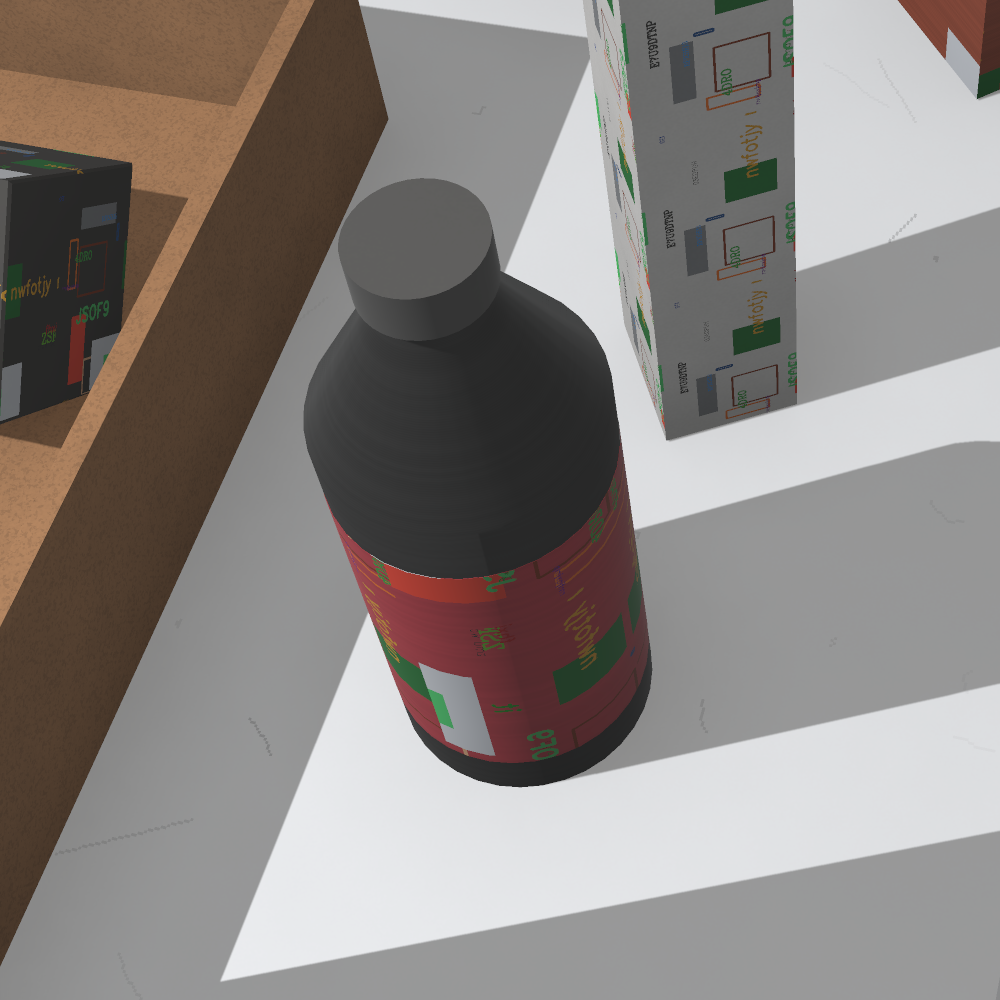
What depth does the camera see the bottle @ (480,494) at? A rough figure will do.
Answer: Around 41 centimetres
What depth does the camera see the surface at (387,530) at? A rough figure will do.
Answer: Around 42 centimetres
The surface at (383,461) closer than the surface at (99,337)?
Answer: Yes
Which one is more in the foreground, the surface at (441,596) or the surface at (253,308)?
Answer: The surface at (441,596)
